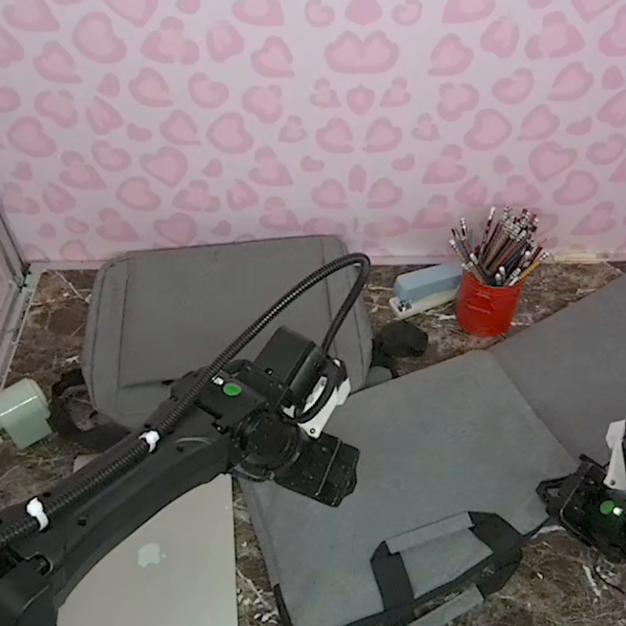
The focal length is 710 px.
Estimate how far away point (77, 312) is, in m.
1.177
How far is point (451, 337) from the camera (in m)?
1.137
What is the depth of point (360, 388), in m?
1.015
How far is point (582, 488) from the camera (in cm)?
73.2
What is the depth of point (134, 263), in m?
1.155
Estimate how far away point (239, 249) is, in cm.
118.9
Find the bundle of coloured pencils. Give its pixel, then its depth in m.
(508, 248), 1.045 m
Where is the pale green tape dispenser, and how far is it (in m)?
(19, 409), 0.961 m
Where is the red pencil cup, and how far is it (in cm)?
(484, 310), 108.4 cm
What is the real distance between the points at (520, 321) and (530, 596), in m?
0.445
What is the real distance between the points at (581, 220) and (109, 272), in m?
0.793
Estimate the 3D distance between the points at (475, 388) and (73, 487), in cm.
62.7
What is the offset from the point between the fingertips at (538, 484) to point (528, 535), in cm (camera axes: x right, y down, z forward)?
-2.0, 5.3, -2.6
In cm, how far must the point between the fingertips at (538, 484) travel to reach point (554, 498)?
9.6
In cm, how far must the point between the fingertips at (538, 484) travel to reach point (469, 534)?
10.1
